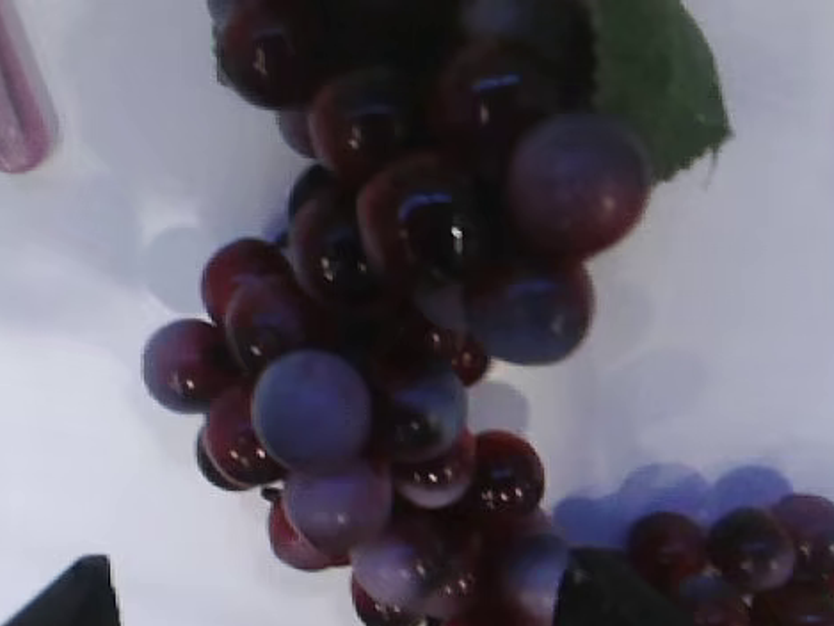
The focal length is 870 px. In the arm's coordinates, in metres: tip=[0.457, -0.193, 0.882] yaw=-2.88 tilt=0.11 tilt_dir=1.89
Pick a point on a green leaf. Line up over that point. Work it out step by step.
Green leaf: at (660, 84)
Spot straight below the gripper: (330, 483)
Error right in the image ≈ 0.046 m
Error up in the image ≈ 0.058 m
Image right, in the arm's axes = (cos(yaw), sin(yaw)) = (cos(-2.88), sin(-2.88)) = (-0.966, -0.259)
Image up, in the arm's axes = (-sin(yaw), cos(yaw)) = (0.259, -0.966)
Move = error right × image right + error up × image up = 0.046 × (-0.966, -0.259) + 0.058 × (0.259, -0.966) = (-0.029, -0.068) m
New position = tip + move = (0.457, -0.193) + (-0.029, -0.068) = (0.428, -0.261) m
Distance to move = √((-0.029)² + (-0.068)²) = 0.074 m
Lined up already (within 0.02 m)? 0.074 ≥ 0.02, so no
